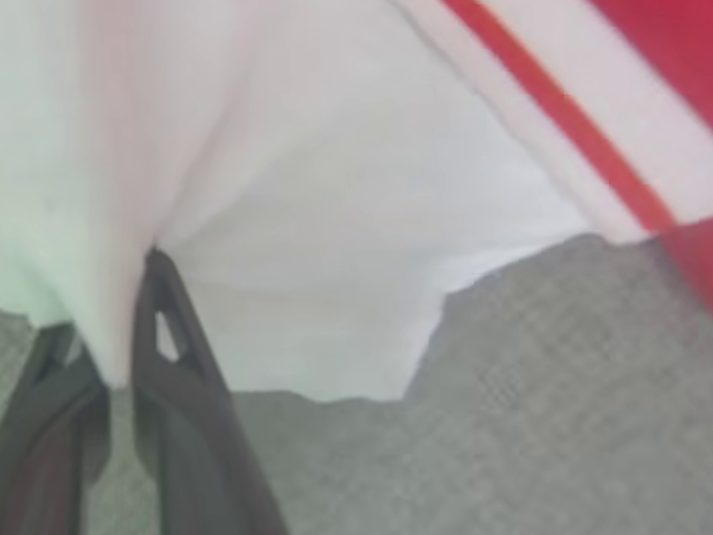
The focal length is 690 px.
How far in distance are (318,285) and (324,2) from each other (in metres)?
0.051

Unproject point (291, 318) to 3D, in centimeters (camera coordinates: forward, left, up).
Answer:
(13.2, 1.2, -1.0)

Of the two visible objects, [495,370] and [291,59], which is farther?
[495,370]

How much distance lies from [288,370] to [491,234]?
0.145ft

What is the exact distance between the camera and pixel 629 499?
0.159m

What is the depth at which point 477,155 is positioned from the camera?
12.9 centimetres

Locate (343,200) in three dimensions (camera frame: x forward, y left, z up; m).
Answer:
(0.125, 0.002, 0.012)

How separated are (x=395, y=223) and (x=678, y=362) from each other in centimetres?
6.4

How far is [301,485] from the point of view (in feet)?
0.458

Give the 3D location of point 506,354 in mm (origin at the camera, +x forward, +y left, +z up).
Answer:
(144, -27, -16)

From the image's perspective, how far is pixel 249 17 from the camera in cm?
11.8

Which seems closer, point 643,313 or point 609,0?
point 609,0

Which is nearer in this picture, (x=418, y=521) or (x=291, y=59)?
(x=291, y=59)

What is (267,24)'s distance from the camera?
0.120m

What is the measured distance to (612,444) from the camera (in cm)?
15.4

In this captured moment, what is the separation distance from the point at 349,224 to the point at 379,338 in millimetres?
24

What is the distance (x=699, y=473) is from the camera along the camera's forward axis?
162 millimetres

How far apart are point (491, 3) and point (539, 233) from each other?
0.133 ft

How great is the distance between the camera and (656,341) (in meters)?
0.151

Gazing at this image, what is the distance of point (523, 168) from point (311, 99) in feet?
0.123

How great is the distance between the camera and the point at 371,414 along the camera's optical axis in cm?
14.0
